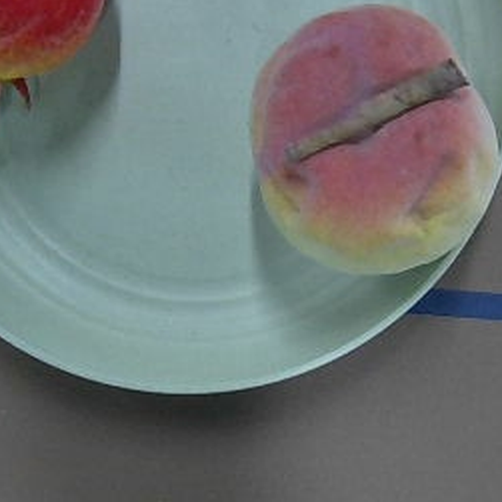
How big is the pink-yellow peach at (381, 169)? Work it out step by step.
Actual span ≈ 8.1 cm
Endpoints: (309, 23), (427, 260)
Span in pixels = √((427 − 309)² + (260 − 23)²) = 265 px
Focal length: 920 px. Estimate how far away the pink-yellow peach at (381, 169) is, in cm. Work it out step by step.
Depth = focal length × actual span ÷ span in pixels = 920 × 8.1 ÷ 265 = 28.1 cm
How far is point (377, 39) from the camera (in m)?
0.271
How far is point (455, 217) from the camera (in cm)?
27.7
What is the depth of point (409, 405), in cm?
34.9
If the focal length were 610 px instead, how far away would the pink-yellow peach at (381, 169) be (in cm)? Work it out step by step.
Depth = focal length × actual span ÷ span in pixels = 610 × 8.1 ÷ 265 = 18.6 cm
